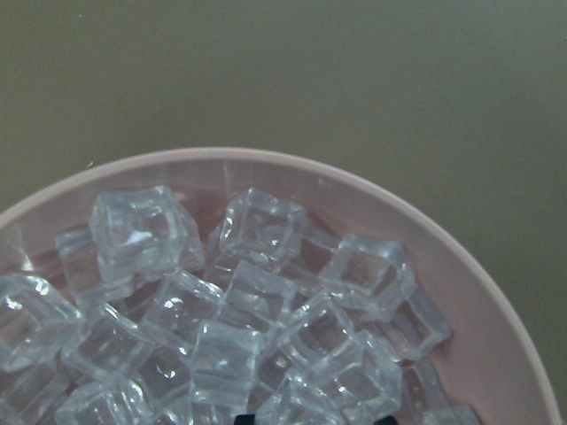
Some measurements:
(1) How far off is the surface at (386, 324) from whoever took this picture in cm? Format: JSON
Solution: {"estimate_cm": 19.0}
(2) Which sits closer to the camera, the surface at (458, 57) or the surface at (43, 235), in this frame? Format: JSON
Solution: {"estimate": "surface at (43, 235)"}
(3) Are the camera and the surface at (63, 365) separated by more than 30 centimeters? Format: JSON
Solution: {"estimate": false}
